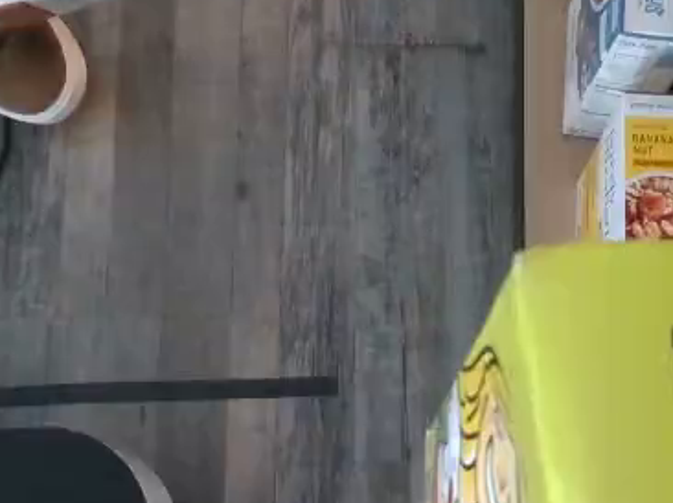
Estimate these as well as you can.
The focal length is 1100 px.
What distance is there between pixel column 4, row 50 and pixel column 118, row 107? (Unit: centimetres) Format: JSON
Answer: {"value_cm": 11.7}
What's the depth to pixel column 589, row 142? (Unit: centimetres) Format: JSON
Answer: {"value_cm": 103.5}
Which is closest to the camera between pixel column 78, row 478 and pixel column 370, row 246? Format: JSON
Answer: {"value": "pixel column 78, row 478"}
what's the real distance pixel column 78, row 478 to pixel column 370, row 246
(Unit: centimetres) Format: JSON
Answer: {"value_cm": 46.0}
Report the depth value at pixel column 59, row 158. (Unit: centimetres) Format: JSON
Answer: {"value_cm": 112.9}
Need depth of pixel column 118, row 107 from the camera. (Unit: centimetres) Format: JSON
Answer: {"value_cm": 114.3}
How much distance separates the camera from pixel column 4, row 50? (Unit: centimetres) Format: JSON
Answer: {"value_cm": 109.1}
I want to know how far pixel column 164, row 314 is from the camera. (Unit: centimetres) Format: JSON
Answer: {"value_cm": 107.8}
